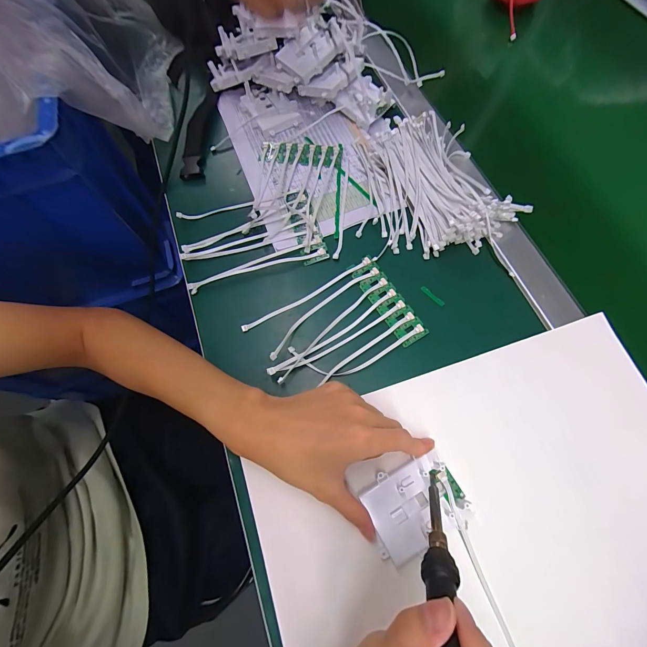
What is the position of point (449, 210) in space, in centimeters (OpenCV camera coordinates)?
(14.2, -12.8, 35.7)

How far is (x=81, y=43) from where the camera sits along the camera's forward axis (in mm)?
345

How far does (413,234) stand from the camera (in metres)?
0.365

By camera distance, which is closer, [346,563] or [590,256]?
[346,563]

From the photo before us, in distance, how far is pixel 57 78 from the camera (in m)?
0.317

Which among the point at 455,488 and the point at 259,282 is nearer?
the point at 455,488

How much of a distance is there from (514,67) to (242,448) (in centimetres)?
100.0

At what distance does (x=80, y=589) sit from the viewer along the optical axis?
339 mm

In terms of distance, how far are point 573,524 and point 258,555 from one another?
28.7cm

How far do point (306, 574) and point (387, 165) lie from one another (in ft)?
1.434

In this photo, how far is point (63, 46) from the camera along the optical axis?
33.8cm

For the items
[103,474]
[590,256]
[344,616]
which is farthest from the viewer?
[590,256]

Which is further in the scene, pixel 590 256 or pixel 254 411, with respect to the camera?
pixel 590 256

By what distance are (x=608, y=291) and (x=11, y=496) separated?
158.7 centimetres

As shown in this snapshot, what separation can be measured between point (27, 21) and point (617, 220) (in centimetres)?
142.7

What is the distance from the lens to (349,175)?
407mm

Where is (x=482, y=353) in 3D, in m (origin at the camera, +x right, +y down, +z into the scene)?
(0.162, 0.030, 0.324)

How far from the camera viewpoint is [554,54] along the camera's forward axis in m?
0.684

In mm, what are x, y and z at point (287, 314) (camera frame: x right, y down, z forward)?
(-40, -11, 350)

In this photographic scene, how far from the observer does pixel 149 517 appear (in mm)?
407

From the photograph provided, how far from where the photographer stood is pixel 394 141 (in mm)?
382

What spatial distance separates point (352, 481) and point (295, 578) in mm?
89

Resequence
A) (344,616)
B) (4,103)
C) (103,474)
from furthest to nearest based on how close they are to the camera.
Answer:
(103,474)
(4,103)
(344,616)
